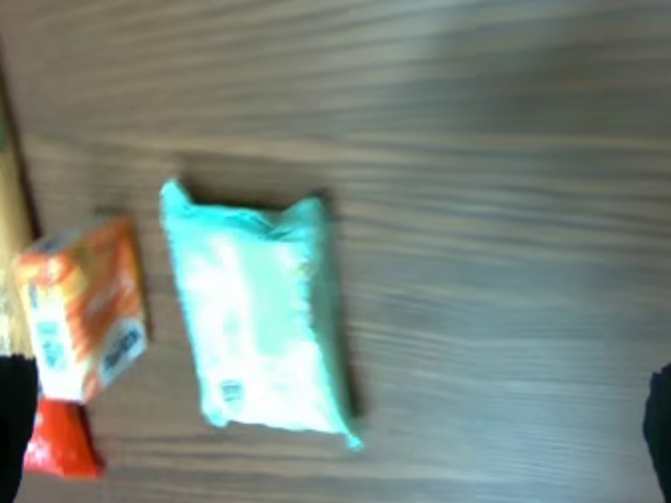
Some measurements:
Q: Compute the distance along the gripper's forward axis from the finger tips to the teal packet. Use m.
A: Roughly 0.155 metres.
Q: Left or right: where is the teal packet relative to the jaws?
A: Easy: left.
